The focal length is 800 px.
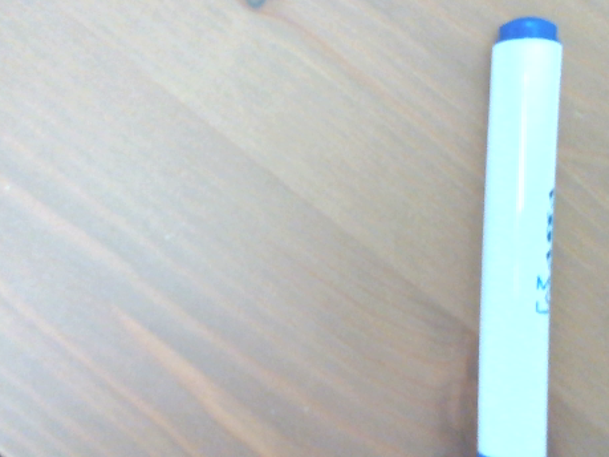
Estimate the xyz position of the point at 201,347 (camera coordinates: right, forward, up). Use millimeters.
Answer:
(-25, 196, -29)

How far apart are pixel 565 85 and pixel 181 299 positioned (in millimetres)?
110

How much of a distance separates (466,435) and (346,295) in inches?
1.76

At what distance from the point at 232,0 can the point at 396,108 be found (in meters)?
0.048

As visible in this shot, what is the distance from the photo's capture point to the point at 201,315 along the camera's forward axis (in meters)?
0.196

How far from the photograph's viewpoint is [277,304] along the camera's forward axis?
0.649 feet

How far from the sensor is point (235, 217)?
19.7 centimetres

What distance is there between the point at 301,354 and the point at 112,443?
0.050m

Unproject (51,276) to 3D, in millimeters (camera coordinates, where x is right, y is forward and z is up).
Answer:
(-61, 192, -12)

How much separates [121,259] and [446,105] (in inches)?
3.50

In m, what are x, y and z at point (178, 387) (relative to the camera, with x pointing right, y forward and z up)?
(-0.031, 0.195, -0.038)

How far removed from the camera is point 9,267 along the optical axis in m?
0.191

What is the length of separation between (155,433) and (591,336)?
109 millimetres

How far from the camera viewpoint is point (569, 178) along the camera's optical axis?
0.205 meters

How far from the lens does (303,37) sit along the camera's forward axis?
0.199 m

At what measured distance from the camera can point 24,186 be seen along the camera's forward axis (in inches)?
7.54

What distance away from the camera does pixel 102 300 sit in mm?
193

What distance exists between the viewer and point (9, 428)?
191mm
